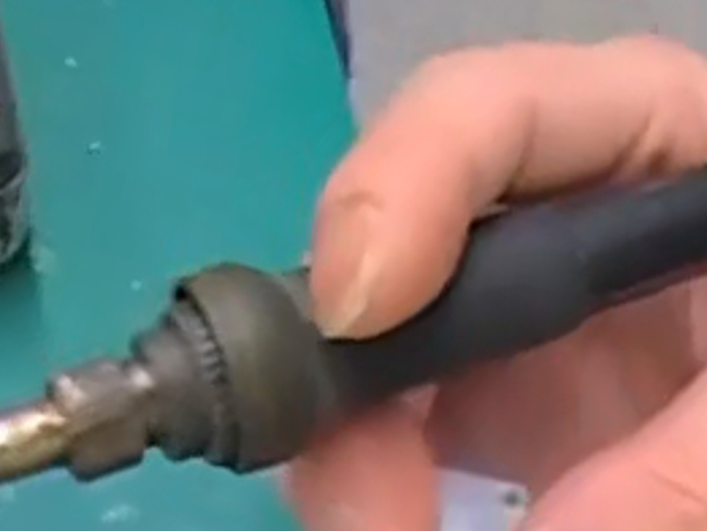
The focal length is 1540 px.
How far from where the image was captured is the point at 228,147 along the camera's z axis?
0.334 m

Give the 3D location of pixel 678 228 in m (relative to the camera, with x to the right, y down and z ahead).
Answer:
(0.040, -0.005, 0.195)

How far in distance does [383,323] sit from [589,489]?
0.128ft

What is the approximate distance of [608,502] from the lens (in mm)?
190

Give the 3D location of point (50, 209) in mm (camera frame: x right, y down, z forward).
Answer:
(-62, -11, 313)

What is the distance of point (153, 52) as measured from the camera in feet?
1.112

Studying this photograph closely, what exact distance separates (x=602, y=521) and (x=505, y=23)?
1.309 m

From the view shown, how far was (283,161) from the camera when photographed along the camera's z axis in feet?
1.097

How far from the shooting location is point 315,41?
0.342m

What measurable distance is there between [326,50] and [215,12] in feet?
0.089

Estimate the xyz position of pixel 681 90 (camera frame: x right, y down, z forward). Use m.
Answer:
(0.044, -0.023, 0.209)

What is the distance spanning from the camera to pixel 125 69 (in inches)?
13.27

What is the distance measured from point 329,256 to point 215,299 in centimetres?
1.4

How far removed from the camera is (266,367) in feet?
0.558

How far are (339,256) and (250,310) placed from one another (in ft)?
0.040

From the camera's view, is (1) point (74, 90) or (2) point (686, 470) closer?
(2) point (686, 470)

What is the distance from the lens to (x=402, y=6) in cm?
140.3

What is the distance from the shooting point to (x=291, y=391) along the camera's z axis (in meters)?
0.171

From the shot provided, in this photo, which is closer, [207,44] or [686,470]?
[686,470]

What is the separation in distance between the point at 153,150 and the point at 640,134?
15.2 centimetres
